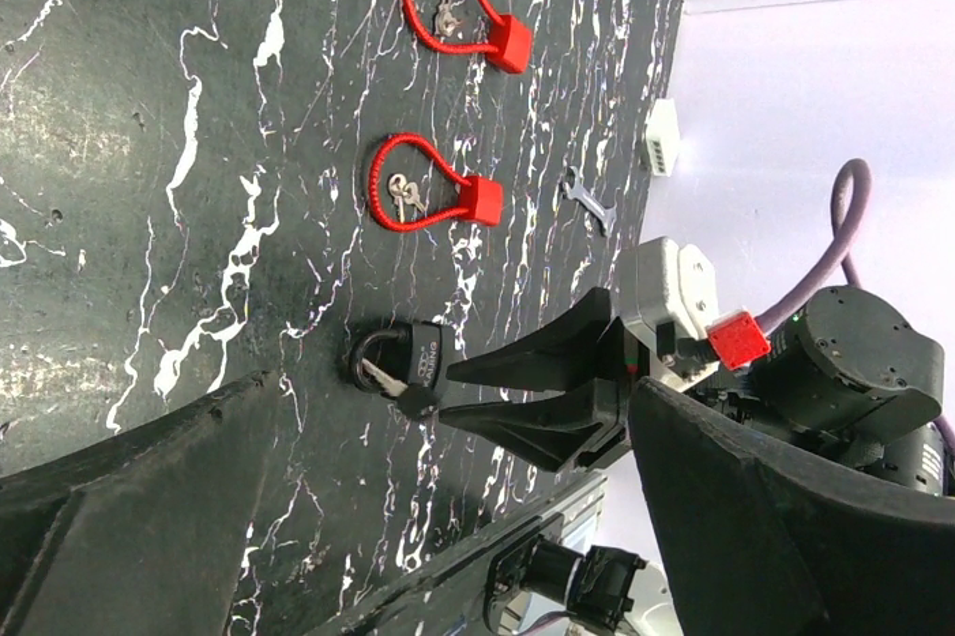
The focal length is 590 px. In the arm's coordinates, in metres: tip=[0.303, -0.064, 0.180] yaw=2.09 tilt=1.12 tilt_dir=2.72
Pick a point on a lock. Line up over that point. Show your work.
Lock: pixel (409, 349)
Where the gripper would land: (93, 291)
Error right in the image ≈ 0.176 m
Error up in the image ≈ -0.079 m
Image right, in the arm's axes = (cos(yaw), sin(yaw)) = (cos(2.09), sin(2.09)) = (-0.496, 0.868)
Image up, in the arm's axes = (-sin(yaw), cos(yaw)) = (-0.868, -0.496)
Move = error right * image right + error up * image up = 0.176 * (-0.496, 0.868) + (-0.079) * (-0.868, -0.496) = (-0.019, 0.192) m
New position = tip + move = (0.303, -0.064) + (-0.019, 0.192) = (0.284, 0.128) m
Length of the move = sqrt((-0.019)^2 + 0.192^2) = 0.193 m
Lined up to begin with (within 0.02 m)? 0.193 >= 0.02, so no
